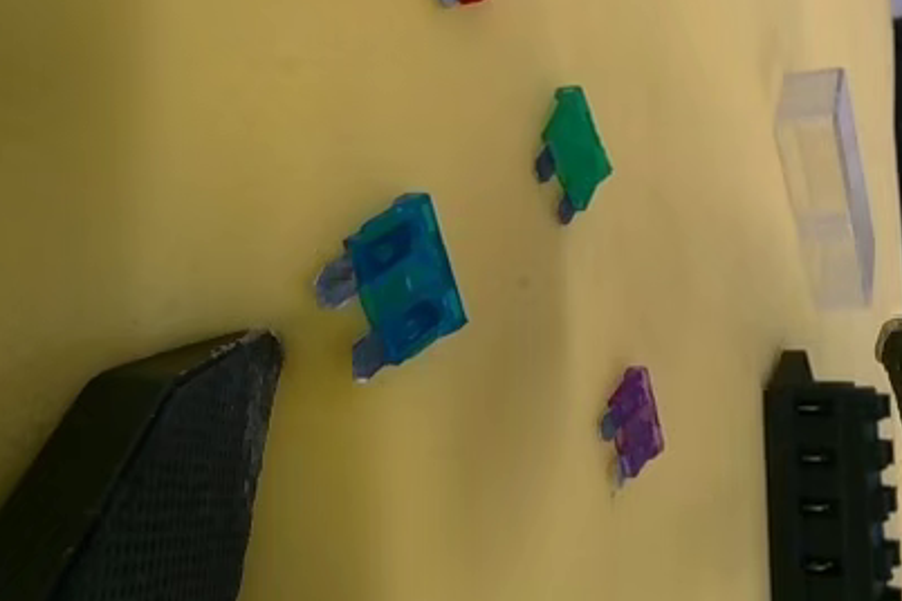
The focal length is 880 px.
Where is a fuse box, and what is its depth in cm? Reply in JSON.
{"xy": [835, 541], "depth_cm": 25.6}
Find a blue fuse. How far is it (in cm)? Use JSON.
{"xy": [400, 279], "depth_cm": 10.7}
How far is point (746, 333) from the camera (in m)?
0.260
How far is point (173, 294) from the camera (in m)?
0.084
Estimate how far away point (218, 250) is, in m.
0.090
